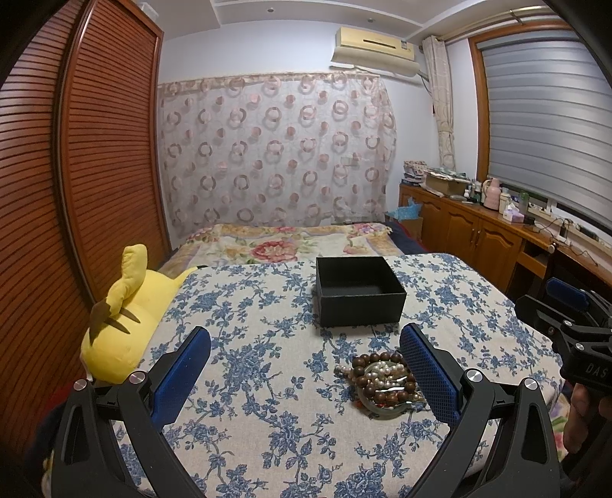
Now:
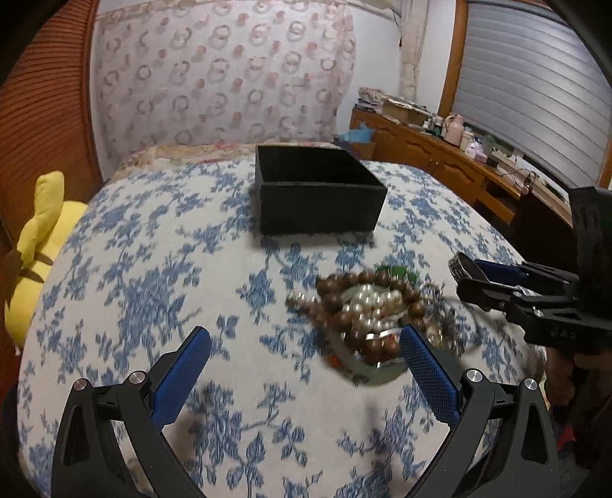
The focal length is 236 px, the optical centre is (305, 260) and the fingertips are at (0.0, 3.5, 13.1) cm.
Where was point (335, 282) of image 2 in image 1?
[363, 359]
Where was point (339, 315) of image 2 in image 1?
[360, 378]
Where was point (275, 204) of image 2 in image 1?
[330, 308]
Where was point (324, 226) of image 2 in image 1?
[363, 321]
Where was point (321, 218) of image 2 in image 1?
[361, 316]
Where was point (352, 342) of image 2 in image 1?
[367, 393]
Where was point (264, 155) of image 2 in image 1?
[324, 266]
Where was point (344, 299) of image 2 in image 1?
[367, 369]
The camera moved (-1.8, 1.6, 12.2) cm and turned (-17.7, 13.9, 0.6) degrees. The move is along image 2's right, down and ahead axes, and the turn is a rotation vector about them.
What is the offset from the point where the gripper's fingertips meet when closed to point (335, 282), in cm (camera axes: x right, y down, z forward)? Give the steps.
Same point in image 1: (363, 359)
Lens distortion: too large to triangulate
Estimated depth ≈ 16.1 cm
Right of the camera = (x - centre x) · depth / focal length = (335 - 305) · 16.1 / 236 = 2.0 cm
Down from the camera = (y - centre y) · depth / focal length = (282 - 260) · 16.1 / 236 = 1.5 cm
Offset = (right, down, depth) - fingertips = (2.0, 1.5, 16.1) - (0.0, 3.5, 13.1) = (2.0, -2.0, 3.0) cm
Would closing now pinch that exact spot? no
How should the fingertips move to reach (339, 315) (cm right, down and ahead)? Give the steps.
Same point in image 1: (360, 378)
Lens distortion: too large to triangulate
Estimated depth ≈ 14.6 cm
Right of the camera = (x - centre x) · depth / focal length = (339 - 305) · 14.6 / 236 = 2.1 cm
Down from the camera = (y - centre y) · depth / focal length = (315 - 260) · 14.6 / 236 = 3.4 cm
Offset = (right, down, depth) - fingertips = (2.1, 3.4, 14.6) - (0.0, 3.5, 13.1) = (2.1, -0.1, 1.5) cm
Would closing now pinch that exact spot? maybe
